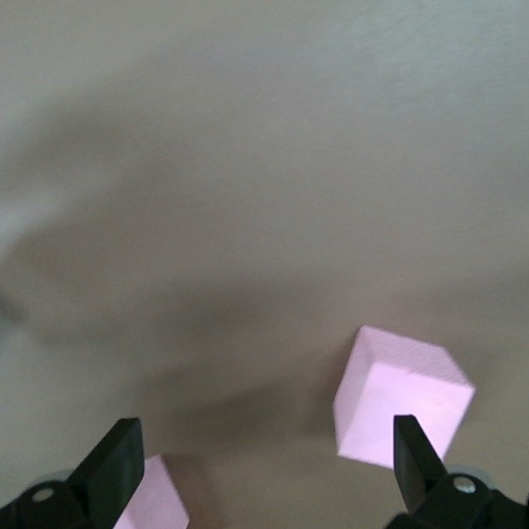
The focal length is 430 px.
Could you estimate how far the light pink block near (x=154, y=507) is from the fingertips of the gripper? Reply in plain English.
The gap between the jaw tips and the light pink block near (x=154, y=507) is about 0.187 m.
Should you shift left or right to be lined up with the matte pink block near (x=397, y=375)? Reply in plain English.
Measured against the claw, the matte pink block near (x=397, y=375) lies right.
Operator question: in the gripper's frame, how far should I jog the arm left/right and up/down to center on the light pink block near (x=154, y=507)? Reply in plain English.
The in-plane displacement from the gripper axis to the light pink block near (x=154, y=507) amounts to 0.087 m left and 0.120 m down.
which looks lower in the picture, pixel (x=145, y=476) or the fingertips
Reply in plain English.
Pixel (x=145, y=476) is lower in the picture.
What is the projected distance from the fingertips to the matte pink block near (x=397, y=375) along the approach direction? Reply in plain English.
Depth-wise, along the approach, the matte pink block near (x=397, y=375) lies in front of the fingers by 0.075 m.
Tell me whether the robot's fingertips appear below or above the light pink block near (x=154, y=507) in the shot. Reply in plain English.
In the shot, the robot's fingertips are above the light pink block near (x=154, y=507).
